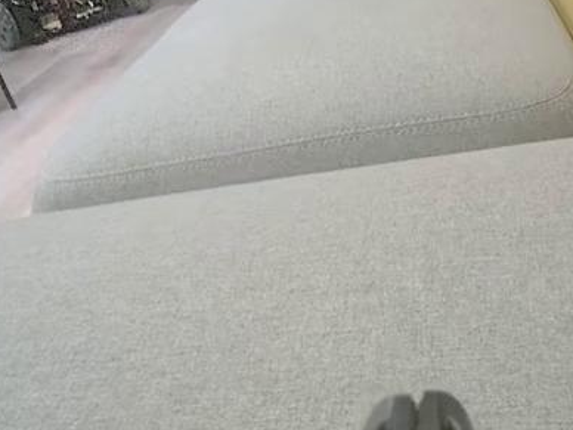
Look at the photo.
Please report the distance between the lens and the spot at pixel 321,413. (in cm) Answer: It's about 26.6 cm away.
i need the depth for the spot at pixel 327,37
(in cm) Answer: Depth: 83.1 cm.
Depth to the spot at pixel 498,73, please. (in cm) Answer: It's about 68.1 cm away.
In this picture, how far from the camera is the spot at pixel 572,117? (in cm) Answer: 64.0 cm, roughly.
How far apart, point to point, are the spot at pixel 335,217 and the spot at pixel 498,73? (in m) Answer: They're about 0.345 m apart.
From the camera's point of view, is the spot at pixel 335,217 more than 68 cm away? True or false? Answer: false
